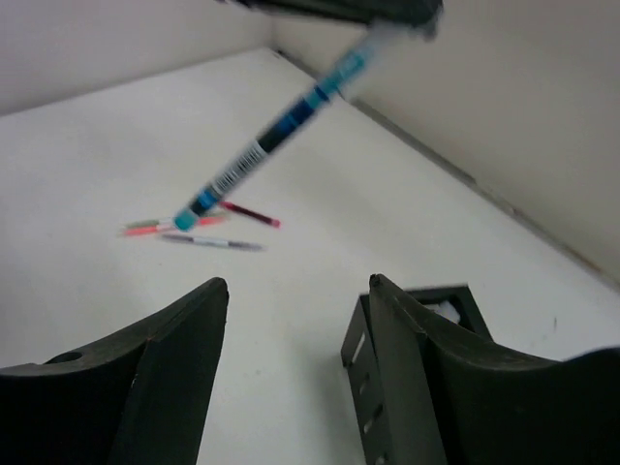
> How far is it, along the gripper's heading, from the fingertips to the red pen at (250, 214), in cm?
30.4 cm along the approach axis.
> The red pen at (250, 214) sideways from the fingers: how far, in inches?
Estimate: 3.3 in to the left.
